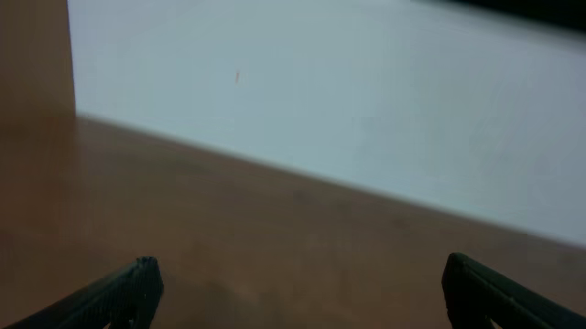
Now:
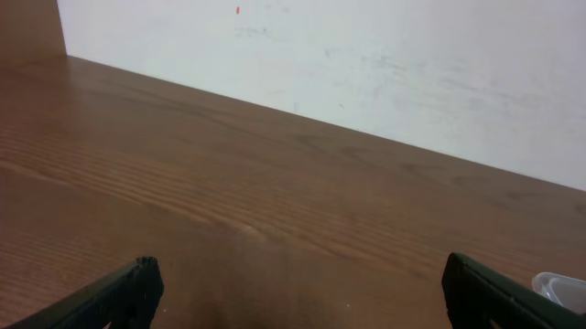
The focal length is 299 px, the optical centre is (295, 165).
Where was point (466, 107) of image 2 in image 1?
[449, 164]
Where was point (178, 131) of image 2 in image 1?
[177, 188]
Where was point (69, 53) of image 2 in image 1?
[78, 112]
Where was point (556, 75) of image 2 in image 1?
[527, 137]
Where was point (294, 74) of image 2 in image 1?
[288, 133]
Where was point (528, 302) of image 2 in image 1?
on the gripper
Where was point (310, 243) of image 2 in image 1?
[304, 303]
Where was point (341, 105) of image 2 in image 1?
[332, 162]
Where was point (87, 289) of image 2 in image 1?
on the gripper
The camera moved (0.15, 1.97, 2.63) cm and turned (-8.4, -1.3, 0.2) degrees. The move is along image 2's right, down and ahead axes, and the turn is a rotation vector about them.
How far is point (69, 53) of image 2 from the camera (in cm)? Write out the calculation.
In image 1: (78, 112)
Lens distortion: small
Corrected for the turn = (78, 112) rotated by (8.4, 1.3, -0.2) degrees = (80, 67)
Disparity in y = 67 - 53 = 14 px
Pixels from centre = 67 - 165 = -98 px
Depth = (focal length × move down - pixels from centre × move ahead) / disparity = (299 × 1.97 - (-98) × 2.63) / 14 = (589.03 - (-257.74)) / 14 = 846.77 / 14 = 60.5 cm
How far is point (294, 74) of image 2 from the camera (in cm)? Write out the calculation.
In image 1: (288, 133)
Lens distortion: small
Corrected for the turn = (288, 133) rotated by (8.4, 1.3, -0.2) degrees = (295, 88)
Disparity in y = 88 - 74 = 14 px
Pixels from centre = 88 - 165 = -77 px
Depth = (focal length × move down - pixels from centre × move ahead) / disparity = (299 × 1.97 - (-77) × 2.63) / 14 = (589.03 - (-202.51)) / 14 = 791.54 / 14 = 56.5 cm
